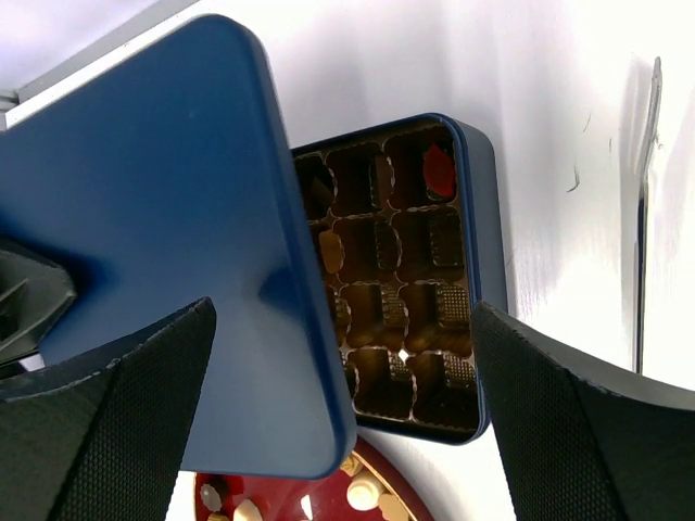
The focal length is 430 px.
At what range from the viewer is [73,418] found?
2.90 inches

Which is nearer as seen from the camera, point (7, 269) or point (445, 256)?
point (7, 269)

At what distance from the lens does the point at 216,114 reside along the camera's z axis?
14.8 centimetres

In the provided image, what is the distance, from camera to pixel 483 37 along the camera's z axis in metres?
0.255

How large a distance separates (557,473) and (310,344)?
0.084m

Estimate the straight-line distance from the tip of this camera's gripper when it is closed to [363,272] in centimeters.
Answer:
13.6

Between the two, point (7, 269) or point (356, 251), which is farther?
point (356, 251)

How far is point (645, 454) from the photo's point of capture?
6.4 centimetres

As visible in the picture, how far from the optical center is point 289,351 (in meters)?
0.153

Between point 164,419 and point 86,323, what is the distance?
0.125 meters

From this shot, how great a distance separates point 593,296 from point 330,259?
160 mm

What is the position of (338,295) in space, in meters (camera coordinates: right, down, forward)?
(-0.007, 0.024, 0.286)

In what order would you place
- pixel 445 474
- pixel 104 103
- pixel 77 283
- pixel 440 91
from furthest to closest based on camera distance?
pixel 445 474, pixel 440 91, pixel 77 283, pixel 104 103

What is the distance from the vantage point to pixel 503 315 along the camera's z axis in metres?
0.129

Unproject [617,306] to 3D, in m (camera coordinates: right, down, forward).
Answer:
(0.148, 0.026, 0.232)

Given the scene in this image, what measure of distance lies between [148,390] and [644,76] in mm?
261

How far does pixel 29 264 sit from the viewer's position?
0.660 ft

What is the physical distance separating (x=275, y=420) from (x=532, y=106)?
218mm

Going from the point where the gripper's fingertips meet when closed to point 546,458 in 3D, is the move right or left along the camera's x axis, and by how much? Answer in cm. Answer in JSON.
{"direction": "right", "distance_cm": 4.8}

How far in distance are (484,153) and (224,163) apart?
0.511 feet

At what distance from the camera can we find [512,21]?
0.246 metres

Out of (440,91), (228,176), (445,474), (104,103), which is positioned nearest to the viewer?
(228,176)

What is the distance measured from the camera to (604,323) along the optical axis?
237mm

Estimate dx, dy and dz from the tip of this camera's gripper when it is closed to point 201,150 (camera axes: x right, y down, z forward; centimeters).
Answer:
(-5.1, -5.8, 0.4)

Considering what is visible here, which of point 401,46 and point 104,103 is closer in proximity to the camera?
point 104,103

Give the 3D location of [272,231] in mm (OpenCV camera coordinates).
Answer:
(-27, -10, 148)

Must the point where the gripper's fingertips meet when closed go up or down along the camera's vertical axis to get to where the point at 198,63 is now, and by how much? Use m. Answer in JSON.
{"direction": "up", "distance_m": 0.087}
